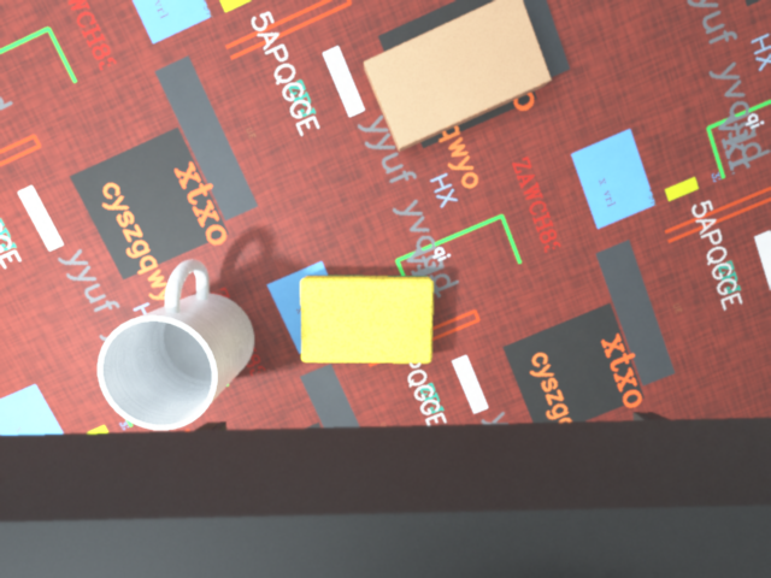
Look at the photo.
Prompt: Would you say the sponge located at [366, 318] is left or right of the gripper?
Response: left

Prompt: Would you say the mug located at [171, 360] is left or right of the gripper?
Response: left

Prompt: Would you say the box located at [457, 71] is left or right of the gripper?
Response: right

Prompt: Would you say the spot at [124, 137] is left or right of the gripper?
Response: left

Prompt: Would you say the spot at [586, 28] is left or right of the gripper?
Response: right

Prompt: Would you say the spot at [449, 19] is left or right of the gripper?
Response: right

